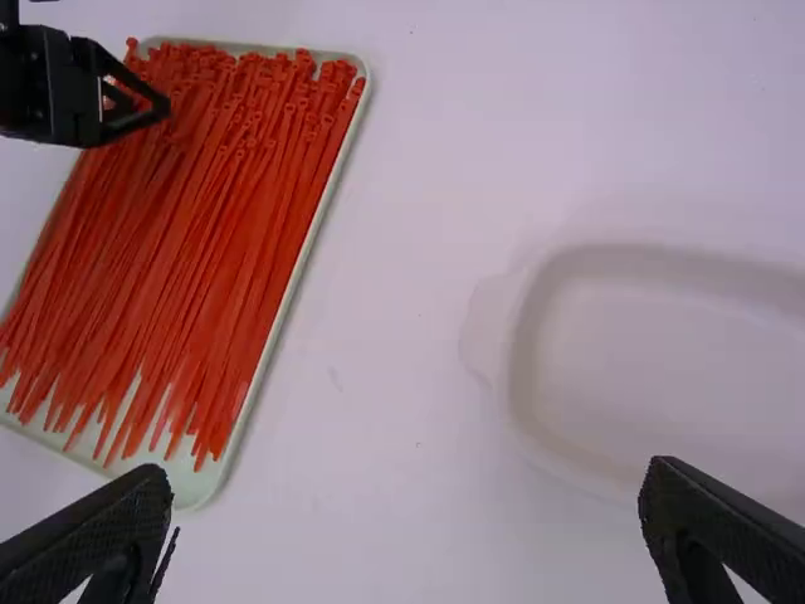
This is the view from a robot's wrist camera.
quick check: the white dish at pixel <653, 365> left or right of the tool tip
Confirmed: right.
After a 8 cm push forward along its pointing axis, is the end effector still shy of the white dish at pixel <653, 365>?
yes
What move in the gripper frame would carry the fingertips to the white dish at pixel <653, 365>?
Move 14.8 cm to the right, 8.7 cm down and 18.0 cm forward.
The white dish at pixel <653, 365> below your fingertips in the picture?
No.
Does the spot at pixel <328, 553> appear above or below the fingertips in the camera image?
In the camera image, the spot at pixel <328, 553> is below the fingertips.
